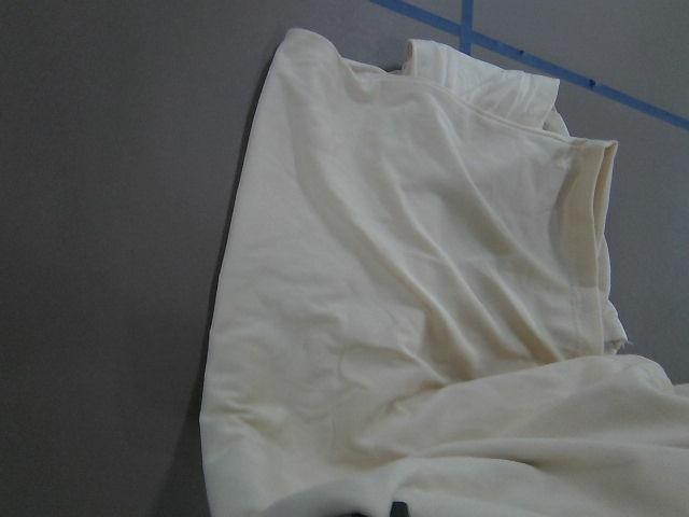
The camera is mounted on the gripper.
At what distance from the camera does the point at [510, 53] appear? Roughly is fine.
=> About 39 centimetres from the camera.
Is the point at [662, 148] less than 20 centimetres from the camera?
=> no
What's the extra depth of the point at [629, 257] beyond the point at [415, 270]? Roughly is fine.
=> By about 10 centimetres.
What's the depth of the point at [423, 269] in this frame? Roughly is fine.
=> It's about 32 centimetres away.
